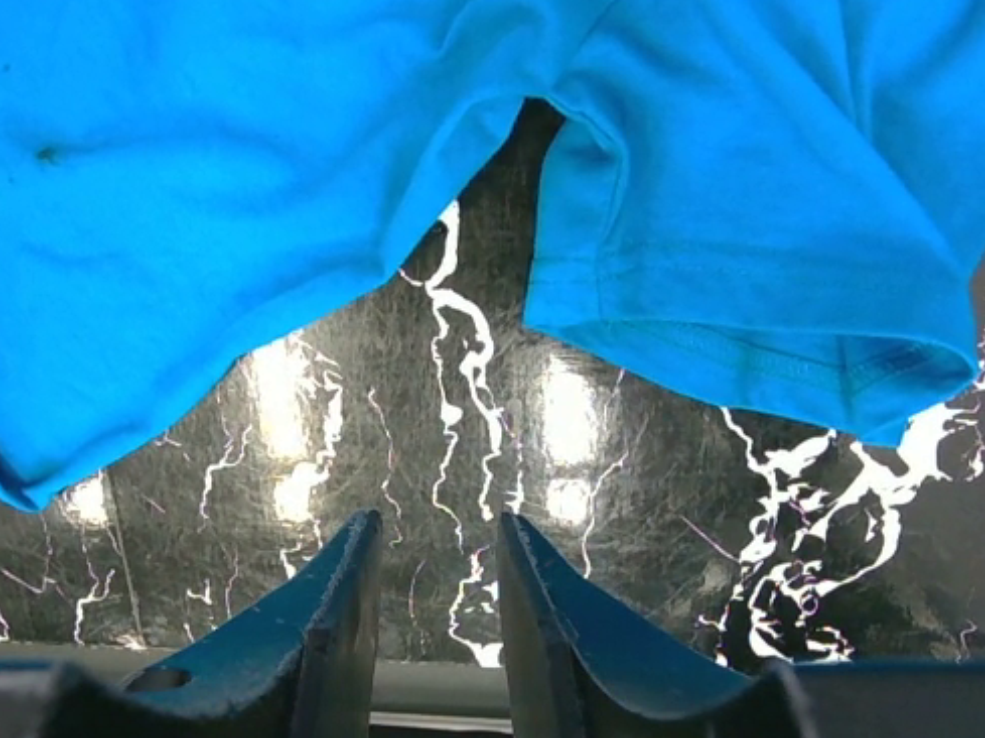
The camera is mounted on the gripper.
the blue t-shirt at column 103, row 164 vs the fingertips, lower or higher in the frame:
Higher.
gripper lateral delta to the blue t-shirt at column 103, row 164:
Left 4.0 inches.
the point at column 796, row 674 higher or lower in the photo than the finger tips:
Lower.
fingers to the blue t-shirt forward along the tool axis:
5.2 inches.
